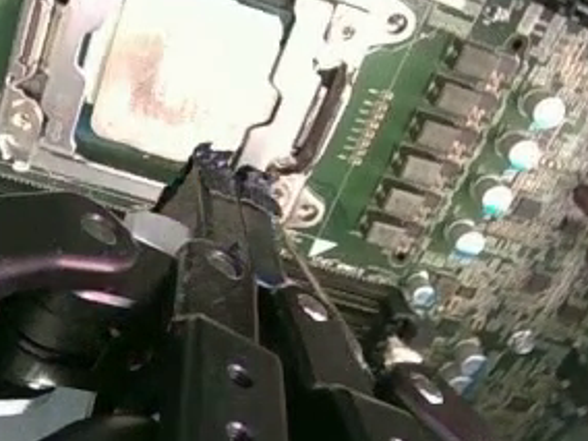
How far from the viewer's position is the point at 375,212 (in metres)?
0.238

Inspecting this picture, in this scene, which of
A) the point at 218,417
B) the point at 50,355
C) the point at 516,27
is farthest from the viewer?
the point at 516,27

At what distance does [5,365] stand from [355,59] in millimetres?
135

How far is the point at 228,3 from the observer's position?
0.195m

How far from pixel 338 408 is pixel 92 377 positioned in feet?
0.111

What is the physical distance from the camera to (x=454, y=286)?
0.253 meters

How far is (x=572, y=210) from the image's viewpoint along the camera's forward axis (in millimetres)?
247

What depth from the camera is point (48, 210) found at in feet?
0.342

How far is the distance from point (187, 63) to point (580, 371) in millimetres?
156

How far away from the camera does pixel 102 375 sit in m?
0.109

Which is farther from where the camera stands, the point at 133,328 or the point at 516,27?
the point at 516,27

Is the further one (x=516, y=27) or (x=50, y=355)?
(x=516, y=27)

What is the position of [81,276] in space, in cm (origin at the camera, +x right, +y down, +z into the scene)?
(-2.7, 0.7, 10.0)

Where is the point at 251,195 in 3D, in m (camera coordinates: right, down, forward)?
(-0.008, -0.005, 0.155)

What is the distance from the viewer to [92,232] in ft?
0.348

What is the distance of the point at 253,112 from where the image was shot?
21.0 cm

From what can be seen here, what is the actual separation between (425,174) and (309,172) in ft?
0.101

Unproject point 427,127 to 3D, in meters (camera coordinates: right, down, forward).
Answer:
(0.033, -0.024, 0.221)

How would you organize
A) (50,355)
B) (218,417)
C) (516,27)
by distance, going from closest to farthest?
(218,417) < (50,355) < (516,27)

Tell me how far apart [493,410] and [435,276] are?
0.197ft

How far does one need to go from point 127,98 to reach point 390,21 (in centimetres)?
6.8

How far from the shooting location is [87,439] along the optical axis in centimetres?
7.9
